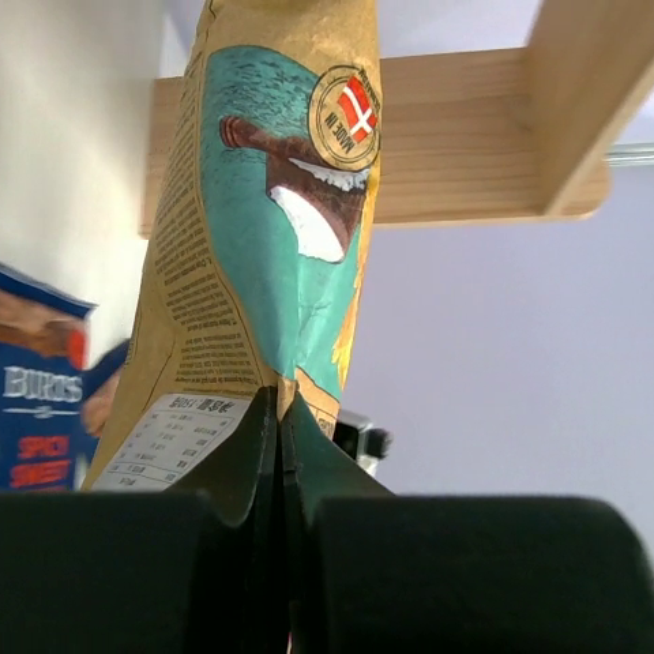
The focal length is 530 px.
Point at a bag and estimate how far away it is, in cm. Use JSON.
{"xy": [250, 296], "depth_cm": 14.0}
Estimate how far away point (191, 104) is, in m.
0.163
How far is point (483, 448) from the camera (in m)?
0.886
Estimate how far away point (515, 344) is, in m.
0.918
